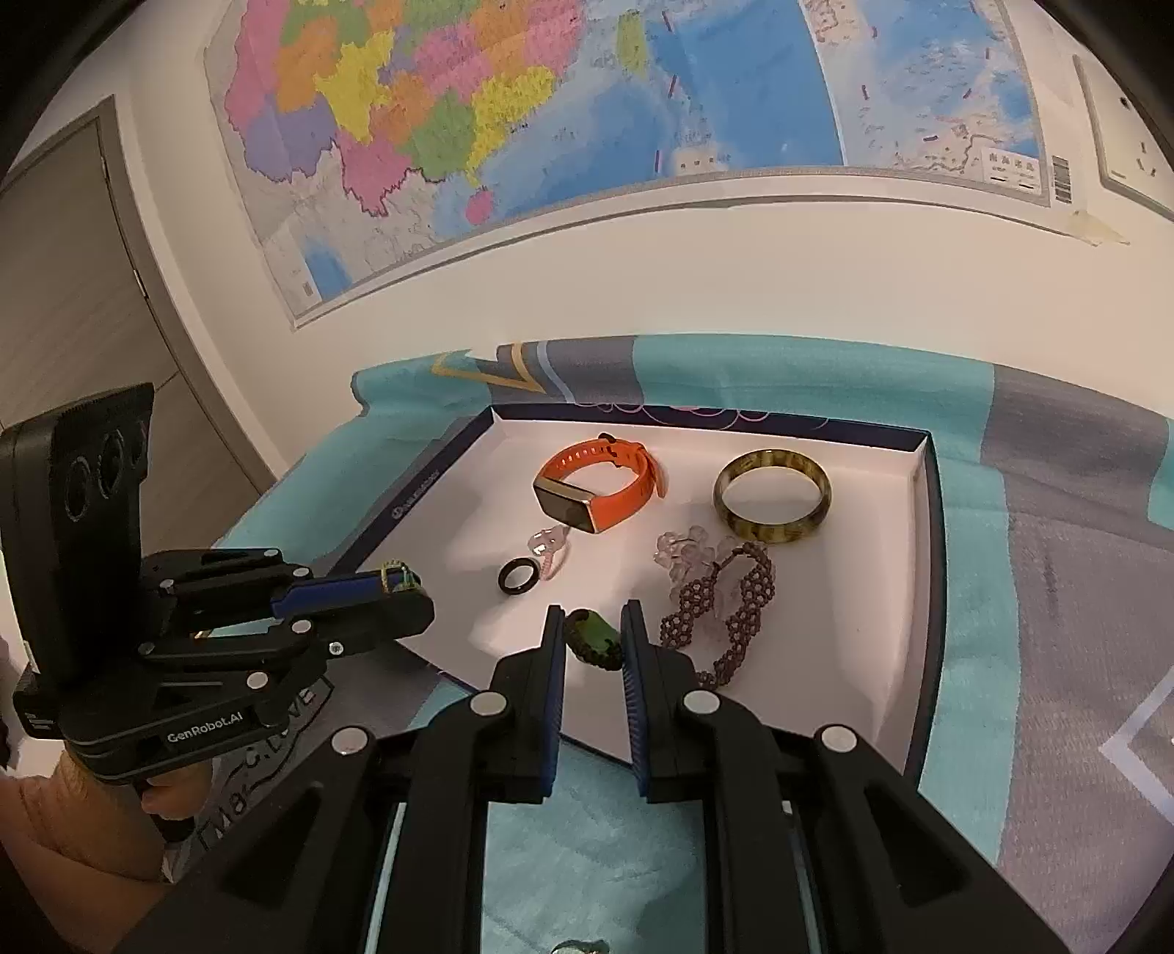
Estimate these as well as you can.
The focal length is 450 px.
Prompt: Camera-relative depth: does the green charm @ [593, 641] move closer or farther to get to the map?
Response: farther

Prompt: one word, left or right: which side of the watch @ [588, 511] is the map on in the picture?
Response: left

Prompt: Relative to where the watch is, is the green charm closer to the lens or farther from it?
Response: closer

